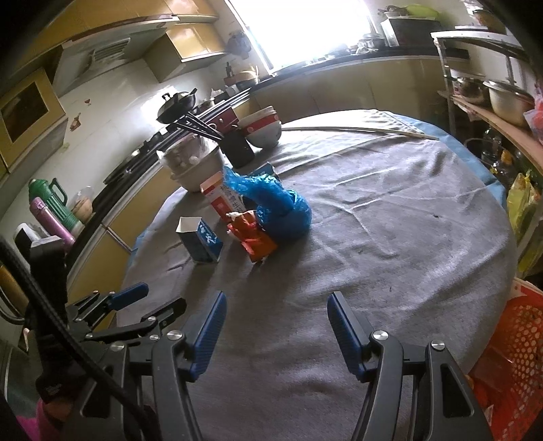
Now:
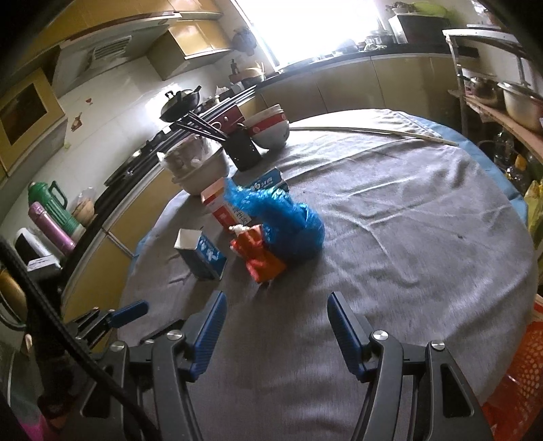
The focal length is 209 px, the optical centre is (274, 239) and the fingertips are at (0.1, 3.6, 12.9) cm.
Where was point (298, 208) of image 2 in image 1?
[288, 193]
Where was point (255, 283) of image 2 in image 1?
[250, 262]
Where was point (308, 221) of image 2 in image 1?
[296, 204]
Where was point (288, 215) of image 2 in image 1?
[278, 196]
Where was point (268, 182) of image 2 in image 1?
[261, 174]
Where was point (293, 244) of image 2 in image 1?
[283, 226]
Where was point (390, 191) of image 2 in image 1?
[372, 180]
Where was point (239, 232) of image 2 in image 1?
[235, 216]
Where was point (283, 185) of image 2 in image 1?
[275, 177]
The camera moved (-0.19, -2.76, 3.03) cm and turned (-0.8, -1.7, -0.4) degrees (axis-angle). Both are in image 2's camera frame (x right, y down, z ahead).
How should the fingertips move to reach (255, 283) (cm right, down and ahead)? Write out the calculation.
Same point in image 1: (250, 262)
Lens distortion: small
Corrected for the turn = (250, 262) rotated by (0.8, 1.7, 0.4) degrees = (256, 259)
Parallax in y = 259 − 283 = -24 px
Pixels from centre = 259 − 239 = 20 px
Depth = (focal length × move down − pixels from centre × move ahead) / parallax = (209 × (-2.76) − 20 × 3.03) / (-24) = (-576.84 − 60.6) / (-24) = -637.44 / (-24) = 26.6 cm
Right of the camera = (x − centre x) × depth / focal length = (255 − 274) × 26.6 / 209 = -2.4 cm
Down from the camera = (y − centre y) × depth / focal length = (283 − 239) × 26.6 / 209 = 5.6 cm
From the fingertips = (right, down, depth) − fingertips = (-2.4, 5.6, 26.6) − (0.1, 3.6, 12.9) = (-2.5, 2.0, 13.7) cm
Is that point where the fingertips would close? no
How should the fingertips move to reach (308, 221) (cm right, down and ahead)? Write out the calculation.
Same point in image 1: (296, 204)
Lens distortion: small
Corrected for the turn = (296, 204) rotated by (0.8, 1.7, 0.4) degrees = (303, 201)
Parallax in y = 201 − 221 = -20 px
Pixels from centre = 201 − 239 = -38 px
Depth = (focal length × move down − pixels from centre × move ahead) / parallax = (209 × (-2.76) − (-38) × 3.03) / (-20) = (-576.84 − (-115.14)) / (-20) = -461.7 / (-20) = 23.1 cm
Right of the camera = (x − centre x) × depth / focal length = (308 − 274) × 23.1 / 209 = 3.8 cm
Down from the camera = (y − centre y) × depth / focal length = (221 − 239) × 23.1 / 209 = -2.0 cm
From the fingertips = (right, down, depth) − fingertips = (3.8, -2.0, 23.1) − (0.1, 3.6, 12.9) = (3.7, -5.6, 10.2) cm
Is that point where the fingertips would close? no
